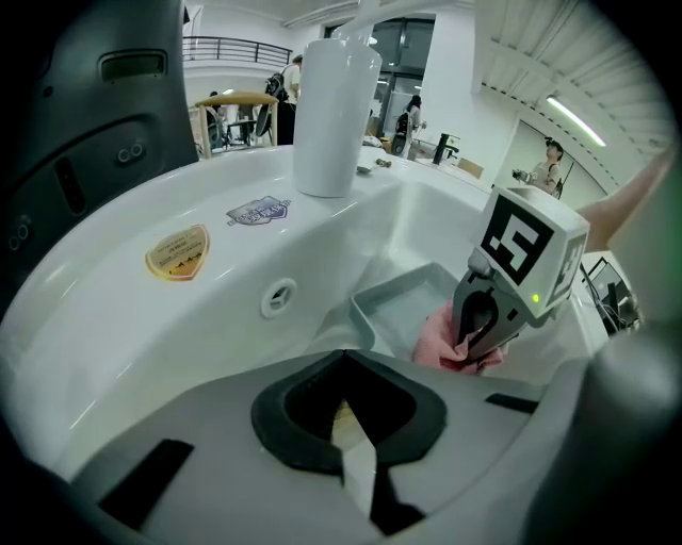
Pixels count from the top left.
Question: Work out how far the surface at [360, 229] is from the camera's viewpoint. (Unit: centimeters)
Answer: It's roughly 15.4cm from the lens.

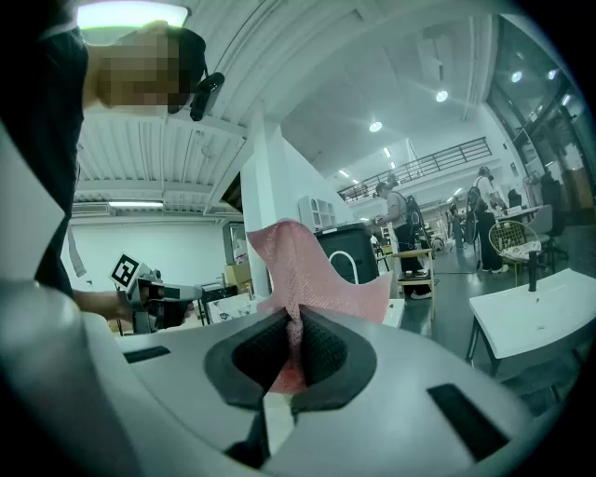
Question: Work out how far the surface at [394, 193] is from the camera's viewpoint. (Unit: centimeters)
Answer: It's roughly 158.9cm from the lens.

